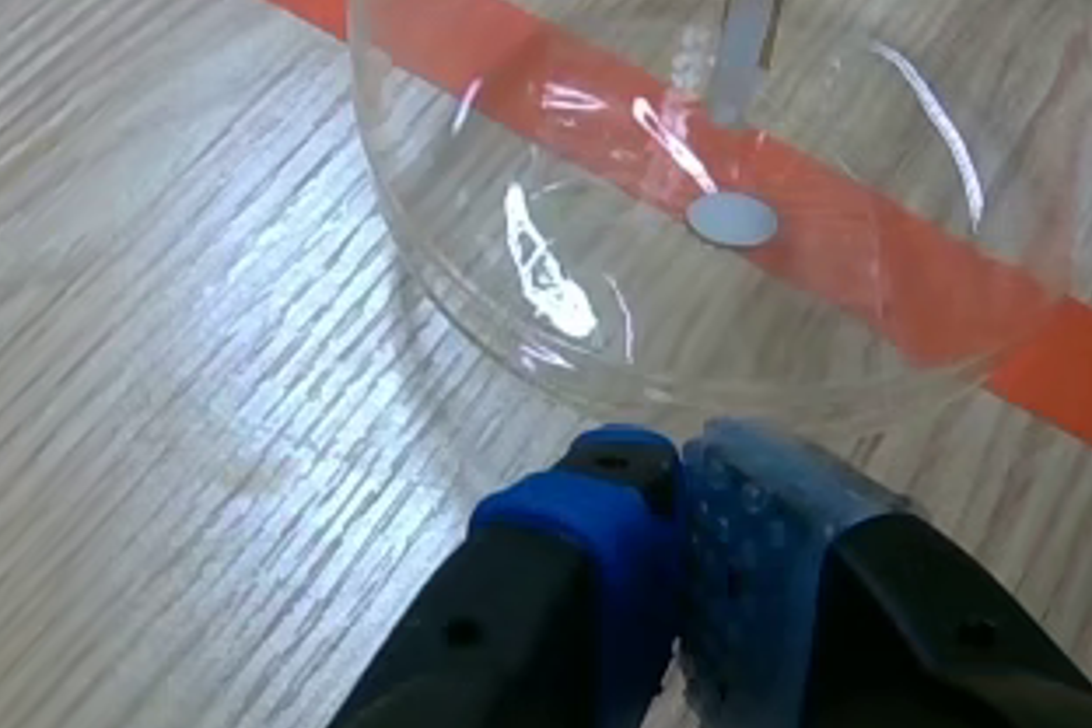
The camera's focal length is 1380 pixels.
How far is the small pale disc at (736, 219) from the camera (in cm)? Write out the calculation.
Physical span ≈ 1.2 cm
Edge pixels: (687, 210), (776, 228)
Apparent span = √((776 − 687)² + (228 − 210)²) = 91 px
Depth = focal length × physical span / apparent span = 1380 × 1.2 / 91 = 18.2 cm
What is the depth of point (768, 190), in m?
0.191
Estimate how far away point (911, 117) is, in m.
0.199
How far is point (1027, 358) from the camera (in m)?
0.180
